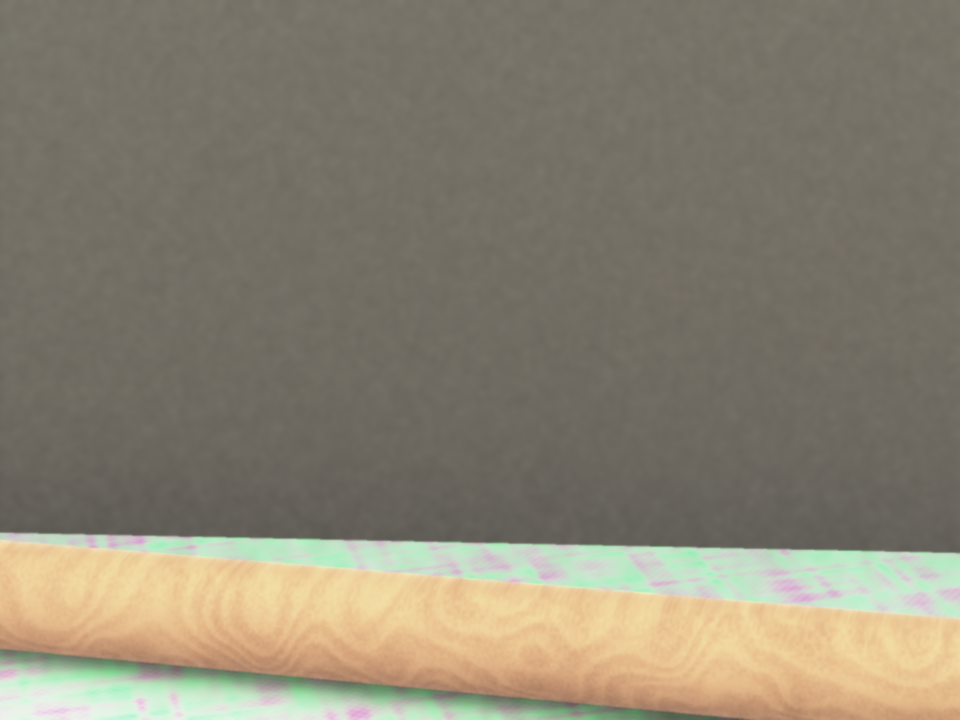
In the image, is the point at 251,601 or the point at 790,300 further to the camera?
the point at 790,300

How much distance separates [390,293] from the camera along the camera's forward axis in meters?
0.615

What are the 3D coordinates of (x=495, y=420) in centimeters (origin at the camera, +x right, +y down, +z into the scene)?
(0.4, 1.5, 62.2)

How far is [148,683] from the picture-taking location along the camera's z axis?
559mm

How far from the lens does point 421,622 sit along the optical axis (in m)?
0.536

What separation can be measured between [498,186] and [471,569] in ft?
0.308

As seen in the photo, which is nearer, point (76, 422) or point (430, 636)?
point (430, 636)

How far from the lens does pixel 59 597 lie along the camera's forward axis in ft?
1.832

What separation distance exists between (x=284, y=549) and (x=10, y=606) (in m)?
0.090

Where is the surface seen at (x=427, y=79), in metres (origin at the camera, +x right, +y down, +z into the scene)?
(-0.012, -0.067, 0.598)

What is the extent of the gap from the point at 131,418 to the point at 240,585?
0.098 metres

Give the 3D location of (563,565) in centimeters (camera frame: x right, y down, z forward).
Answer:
(2.0, 5.0, 61.7)

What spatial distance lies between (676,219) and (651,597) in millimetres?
109

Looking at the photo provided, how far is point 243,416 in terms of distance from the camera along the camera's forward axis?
24.82 inches

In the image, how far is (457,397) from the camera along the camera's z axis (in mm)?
621

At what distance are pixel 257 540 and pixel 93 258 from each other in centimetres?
8.3

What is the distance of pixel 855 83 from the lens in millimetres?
585

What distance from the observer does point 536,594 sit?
535 mm

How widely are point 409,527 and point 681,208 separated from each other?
10.8 centimetres

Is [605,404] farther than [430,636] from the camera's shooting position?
Yes

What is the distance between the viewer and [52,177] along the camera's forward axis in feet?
2.028
